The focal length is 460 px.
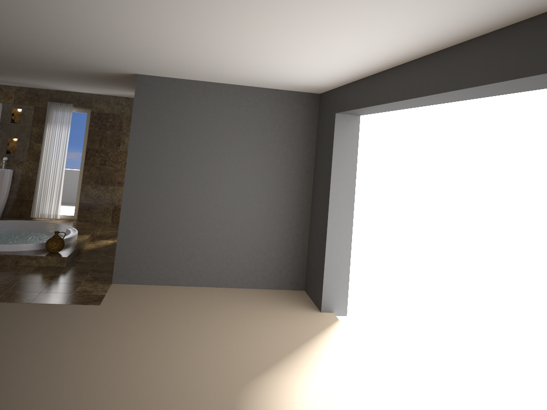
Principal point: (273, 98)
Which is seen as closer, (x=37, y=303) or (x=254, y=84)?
(x=37, y=303)

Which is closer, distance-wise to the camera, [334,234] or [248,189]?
[334,234]

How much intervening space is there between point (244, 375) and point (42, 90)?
736 cm

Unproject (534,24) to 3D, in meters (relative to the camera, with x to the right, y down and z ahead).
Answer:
(1.28, -0.37, 2.27)

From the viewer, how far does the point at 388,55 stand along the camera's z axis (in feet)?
11.2

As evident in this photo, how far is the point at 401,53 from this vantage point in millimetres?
3318

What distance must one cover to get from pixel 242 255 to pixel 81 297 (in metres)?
1.84

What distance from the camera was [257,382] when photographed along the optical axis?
11.3 ft

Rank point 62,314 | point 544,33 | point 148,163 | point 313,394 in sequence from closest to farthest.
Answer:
point 544,33 → point 313,394 → point 62,314 → point 148,163

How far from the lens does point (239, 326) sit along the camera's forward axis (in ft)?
14.7

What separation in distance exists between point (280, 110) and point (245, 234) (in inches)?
63.3

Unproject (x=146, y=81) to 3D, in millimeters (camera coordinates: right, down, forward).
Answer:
(-1562, -215, 5683)

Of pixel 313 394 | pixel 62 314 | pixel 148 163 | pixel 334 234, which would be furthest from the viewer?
pixel 148 163

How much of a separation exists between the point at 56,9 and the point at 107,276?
3.94 m

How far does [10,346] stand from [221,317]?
1868 mm

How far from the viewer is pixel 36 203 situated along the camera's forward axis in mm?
8803

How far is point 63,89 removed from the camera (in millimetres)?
8790

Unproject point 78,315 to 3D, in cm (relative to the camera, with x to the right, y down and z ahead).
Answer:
(-186, 206, 439)

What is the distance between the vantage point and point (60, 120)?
9.05 meters

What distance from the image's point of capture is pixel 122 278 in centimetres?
543

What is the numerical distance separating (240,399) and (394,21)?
2.74 meters

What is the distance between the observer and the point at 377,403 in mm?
3300

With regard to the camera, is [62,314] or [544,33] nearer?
[544,33]
